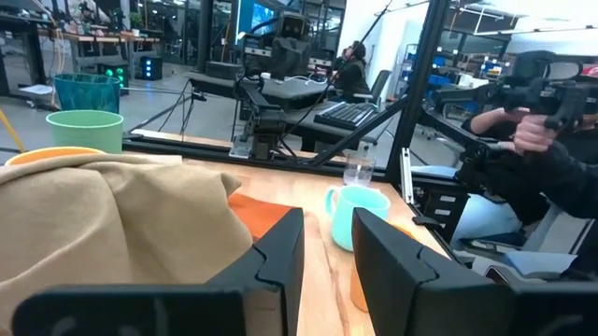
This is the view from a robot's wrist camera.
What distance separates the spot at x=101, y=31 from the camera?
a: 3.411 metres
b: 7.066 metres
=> a
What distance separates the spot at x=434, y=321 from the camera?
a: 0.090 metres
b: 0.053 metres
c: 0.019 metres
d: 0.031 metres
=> b
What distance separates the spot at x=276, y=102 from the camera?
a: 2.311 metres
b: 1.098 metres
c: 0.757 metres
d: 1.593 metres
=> b
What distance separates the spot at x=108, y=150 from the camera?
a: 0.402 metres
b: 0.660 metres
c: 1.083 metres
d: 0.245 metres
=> a
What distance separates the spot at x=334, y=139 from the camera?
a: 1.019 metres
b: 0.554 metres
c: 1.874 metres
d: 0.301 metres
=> a
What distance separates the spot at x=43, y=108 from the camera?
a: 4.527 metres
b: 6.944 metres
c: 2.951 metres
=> c
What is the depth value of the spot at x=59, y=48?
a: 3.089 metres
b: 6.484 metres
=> a
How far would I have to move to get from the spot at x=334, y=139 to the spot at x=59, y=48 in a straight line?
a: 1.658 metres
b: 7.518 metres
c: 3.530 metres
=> c
